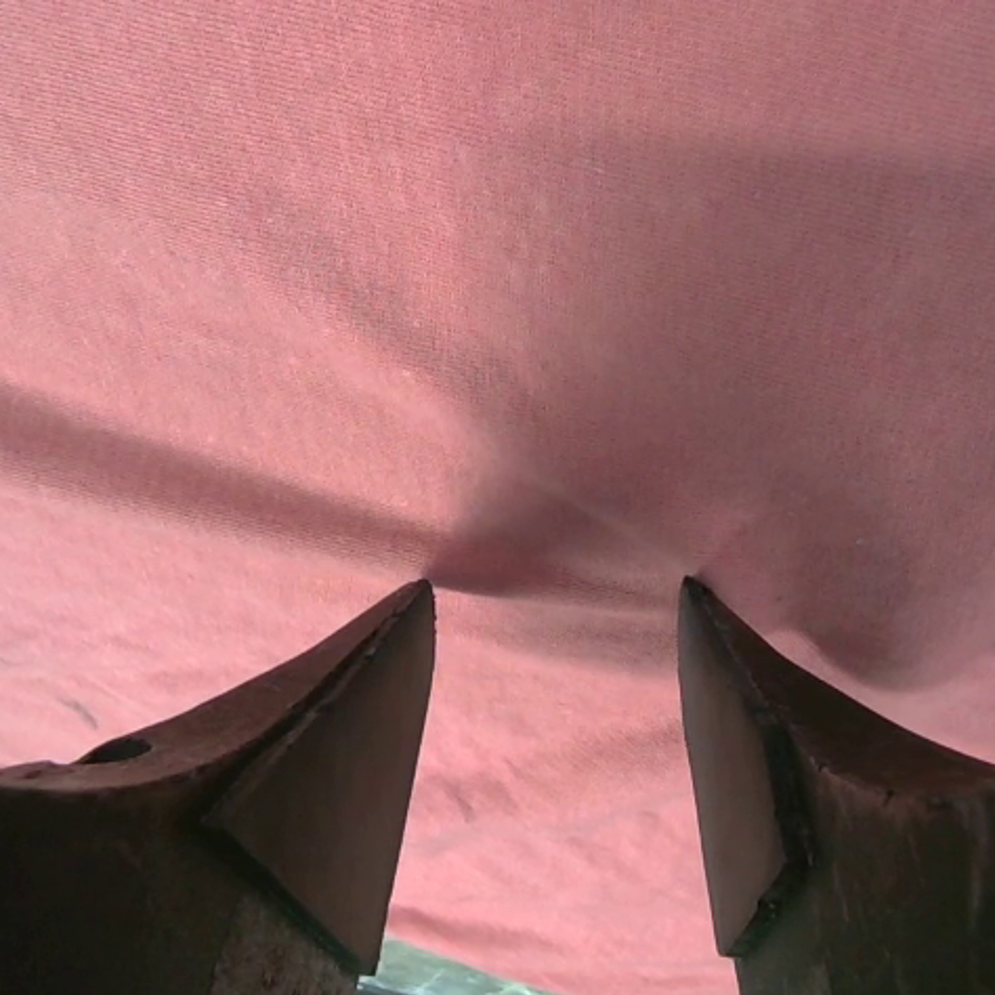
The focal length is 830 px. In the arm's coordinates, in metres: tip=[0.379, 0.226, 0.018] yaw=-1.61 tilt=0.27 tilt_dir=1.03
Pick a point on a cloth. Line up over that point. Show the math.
Cloth: at (821, 305)
Spot straight below the gripper: (563, 577)
Error right in the picture ≈ 0.036 m
Error up in the picture ≈ 0.060 m
Picture right, in the arm's axes = (cos(yaw), sin(yaw)) = (cos(-1.61), sin(-1.61)) = (-0.039, -0.999)
Picture up, in the arm's axes = (-sin(yaw), cos(yaw)) = (0.999, -0.039)
Move = error right × picture right + error up × picture up = 0.036 × (-0.039, -0.999) + 0.060 × (0.999, -0.039) = (0.059, -0.038) m
Goal = tip + move = (0.379, 0.226) + (0.059, -0.038) = (0.438, 0.188) m
Length of the move = √(0.059² + (-0.038)²) = 0.070 m
Lined up already (within 0.02 m)? 0.070 ≥ 0.02, so no
